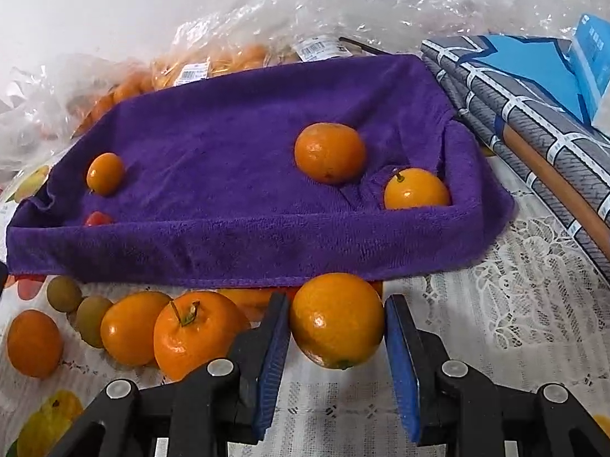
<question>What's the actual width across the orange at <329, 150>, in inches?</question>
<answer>It's about 1.7 inches across.</answer>
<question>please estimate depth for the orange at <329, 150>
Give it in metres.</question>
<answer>Around 0.189 metres.</answer>
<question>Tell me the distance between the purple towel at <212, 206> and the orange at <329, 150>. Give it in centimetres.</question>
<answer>I get 8.4 centimetres.</answer>
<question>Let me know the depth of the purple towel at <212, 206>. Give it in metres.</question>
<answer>0.209 metres.</answer>
